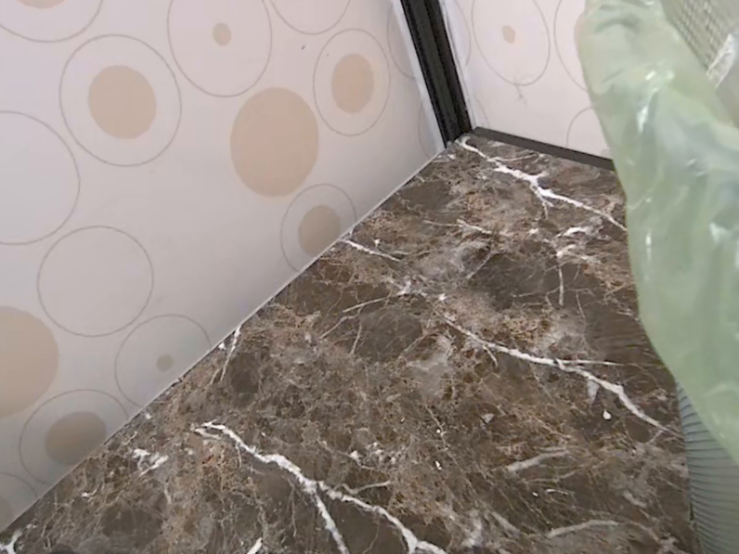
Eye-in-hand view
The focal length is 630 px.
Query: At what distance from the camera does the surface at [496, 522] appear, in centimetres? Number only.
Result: 38.6
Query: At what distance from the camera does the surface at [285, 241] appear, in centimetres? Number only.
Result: 71.7
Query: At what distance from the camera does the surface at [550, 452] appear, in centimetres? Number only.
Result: 40.9
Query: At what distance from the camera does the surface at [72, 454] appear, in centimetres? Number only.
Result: 63.7
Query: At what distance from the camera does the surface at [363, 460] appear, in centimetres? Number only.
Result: 46.1
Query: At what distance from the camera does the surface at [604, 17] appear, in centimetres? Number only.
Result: 17.8
